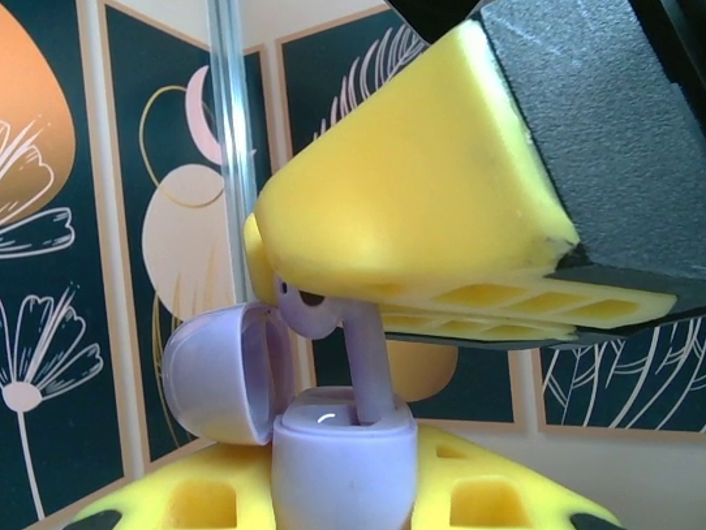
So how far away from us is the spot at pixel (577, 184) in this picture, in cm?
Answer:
6.1cm.
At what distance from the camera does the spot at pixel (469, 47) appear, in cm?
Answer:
6.3cm.
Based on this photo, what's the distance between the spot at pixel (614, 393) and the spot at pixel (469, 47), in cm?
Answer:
70.5cm.
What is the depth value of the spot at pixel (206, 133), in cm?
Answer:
82.9cm.
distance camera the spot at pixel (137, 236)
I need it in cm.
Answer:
68.3cm.
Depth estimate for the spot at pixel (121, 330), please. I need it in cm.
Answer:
64.6cm.
